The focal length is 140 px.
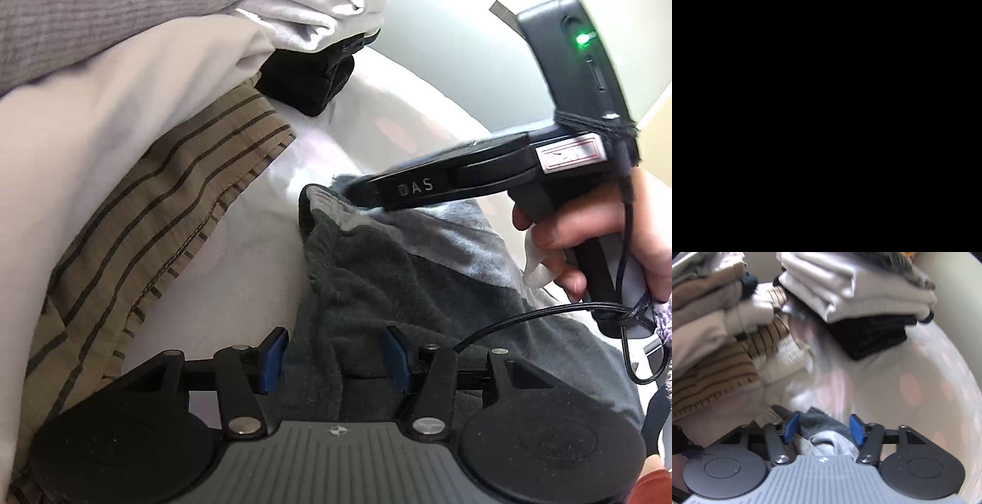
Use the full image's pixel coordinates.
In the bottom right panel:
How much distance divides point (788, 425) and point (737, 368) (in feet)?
0.298

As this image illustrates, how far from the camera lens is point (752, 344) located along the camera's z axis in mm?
155

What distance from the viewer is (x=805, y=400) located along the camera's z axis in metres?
0.212

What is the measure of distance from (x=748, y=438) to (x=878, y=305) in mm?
215

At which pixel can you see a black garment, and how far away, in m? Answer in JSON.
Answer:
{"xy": [867, 335], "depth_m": 0.235}

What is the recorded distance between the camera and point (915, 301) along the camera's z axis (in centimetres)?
20.7

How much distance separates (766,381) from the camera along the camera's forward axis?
20.8cm

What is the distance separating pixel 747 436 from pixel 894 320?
287 millimetres

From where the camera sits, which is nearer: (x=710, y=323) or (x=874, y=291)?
(x=710, y=323)

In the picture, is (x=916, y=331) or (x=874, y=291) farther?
(x=916, y=331)

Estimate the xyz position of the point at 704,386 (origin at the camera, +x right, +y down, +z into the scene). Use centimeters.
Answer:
(-14.1, 0.5, 12.7)

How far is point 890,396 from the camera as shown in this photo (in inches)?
9.43

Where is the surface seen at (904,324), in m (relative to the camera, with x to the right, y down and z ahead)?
(0.176, -0.127, 0.266)

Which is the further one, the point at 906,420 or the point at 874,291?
the point at 906,420

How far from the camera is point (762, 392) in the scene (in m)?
0.206

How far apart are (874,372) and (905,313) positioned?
13.7cm

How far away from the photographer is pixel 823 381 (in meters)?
0.232

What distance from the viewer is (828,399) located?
0.714 ft
